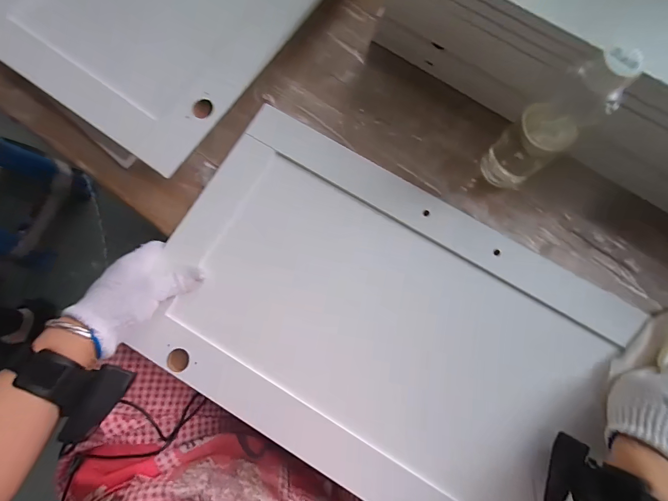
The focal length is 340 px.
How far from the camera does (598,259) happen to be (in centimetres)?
43.3

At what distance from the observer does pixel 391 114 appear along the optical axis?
17.99 inches

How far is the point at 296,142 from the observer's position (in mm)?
436

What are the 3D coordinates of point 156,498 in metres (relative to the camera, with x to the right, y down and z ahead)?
(-0.190, 0.265, 0.369)

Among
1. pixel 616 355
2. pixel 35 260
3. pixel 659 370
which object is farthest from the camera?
pixel 35 260

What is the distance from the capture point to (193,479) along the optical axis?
1.270ft

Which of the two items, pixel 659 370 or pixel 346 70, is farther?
pixel 346 70

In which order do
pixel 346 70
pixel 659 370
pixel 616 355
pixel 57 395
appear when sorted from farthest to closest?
1. pixel 346 70
2. pixel 616 355
3. pixel 659 370
4. pixel 57 395

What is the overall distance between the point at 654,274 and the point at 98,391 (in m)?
0.664

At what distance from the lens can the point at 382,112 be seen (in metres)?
0.459

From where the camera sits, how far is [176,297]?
1.331 feet

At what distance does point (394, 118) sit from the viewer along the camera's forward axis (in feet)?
1.497

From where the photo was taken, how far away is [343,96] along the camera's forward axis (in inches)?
18.63

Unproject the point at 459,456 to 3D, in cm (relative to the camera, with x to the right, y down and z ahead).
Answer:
(15.7, 25.7, 43.0)

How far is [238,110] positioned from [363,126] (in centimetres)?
16.9

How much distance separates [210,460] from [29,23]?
23.39 inches

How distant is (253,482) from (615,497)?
35.6 cm

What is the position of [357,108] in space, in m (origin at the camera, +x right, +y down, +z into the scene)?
(0.032, -0.192, 0.465)

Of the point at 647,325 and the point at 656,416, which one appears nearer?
the point at 656,416

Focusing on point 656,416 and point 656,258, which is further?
point 656,258

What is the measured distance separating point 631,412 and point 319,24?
23.04 inches

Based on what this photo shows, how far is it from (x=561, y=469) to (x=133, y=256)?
502 mm

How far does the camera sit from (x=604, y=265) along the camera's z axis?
0.433 meters
